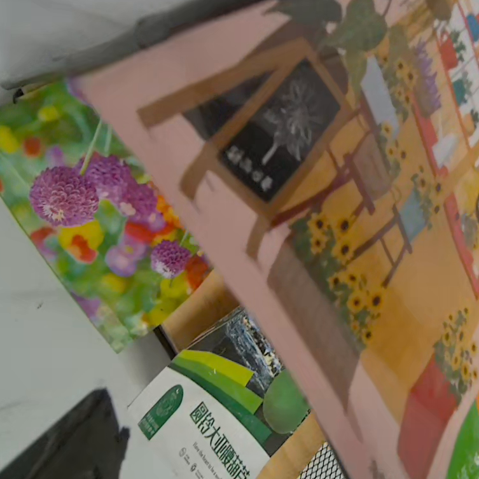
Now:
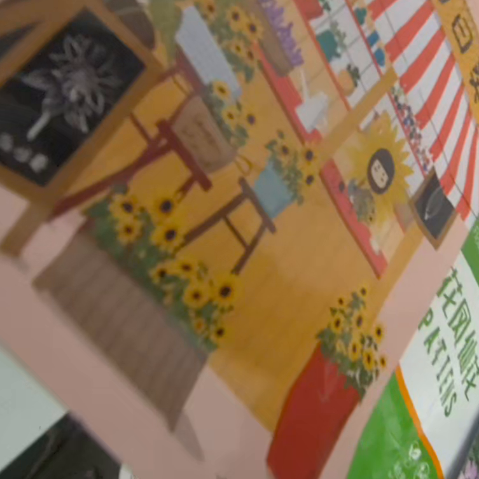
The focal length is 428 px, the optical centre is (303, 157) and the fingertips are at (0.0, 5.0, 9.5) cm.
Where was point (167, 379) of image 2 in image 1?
[338, 369]
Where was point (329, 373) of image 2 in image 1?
[438, 380]
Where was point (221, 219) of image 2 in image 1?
[379, 239]
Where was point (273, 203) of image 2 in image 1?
[412, 227]
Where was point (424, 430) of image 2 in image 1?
out of view
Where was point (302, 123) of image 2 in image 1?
[436, 160]
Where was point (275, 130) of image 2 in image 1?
[417, 164]
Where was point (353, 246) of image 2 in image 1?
[461, 269]
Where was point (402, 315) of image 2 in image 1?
out of view
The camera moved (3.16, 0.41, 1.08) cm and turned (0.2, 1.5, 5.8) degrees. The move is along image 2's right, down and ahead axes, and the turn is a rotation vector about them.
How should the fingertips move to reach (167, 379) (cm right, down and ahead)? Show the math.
Match in image 1: (338, 369)
Lens distortion: small
Without the rotation = (338, 369) rotated by (-0.2, -1.5, -5.8) degrees = (348, 366)
Shift in x = 348 - 167 = 181 px
Pixels from centre = 348 - 303 = 45 px
Depth = (focal length × move right - pixels from centre × move ahead) / shift = (428 × 3.16 - 45 × 1.08) / 181 = (1352.48 - 48.6) / 181 = 1303.88 / 181 = 7.2 cm
Right of the camera ≈ -2.3 cm
Down from the camera ≈ 3.5 cm
From the fingertips = (right, down, depth) - fingertips = (-2.3, 3.5, 7.2) - (0.0, 5.0, 9.5) = (-2.3, -1.5, -2.3) cm
Is that point where the fingertips would close? no
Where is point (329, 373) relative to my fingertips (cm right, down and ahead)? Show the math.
Match in image 1: (438, 380)
Lens distortion: small
Without the rotation = (438, 380) rotated by (-0.2, -1.5, -5.8) degrees = (448, 366)
Shift in x = 448 - 329 = 119 px
Pixels from centre = 448 - 303 = 145 px
Depth = (focal length × move right - pixels from centre × move ahead) / shift = (428 × 3.16 - 145 × 1.08) / 119 = (1352.48 - 156.6) / 119 = 1195.88 / 119 = 10.0 cm
Right of the camera ≈ 0.6 cm
Down from the camera ≈ 4.7 cm
From the fingertips = (right, down, depth) - fingertips = (0.6, 4.7, 10.0) - (0.0, 5.0, 9.5) = (0.6, -0.3, 0.5) cm
Is that point where the fingertips would close? maybe
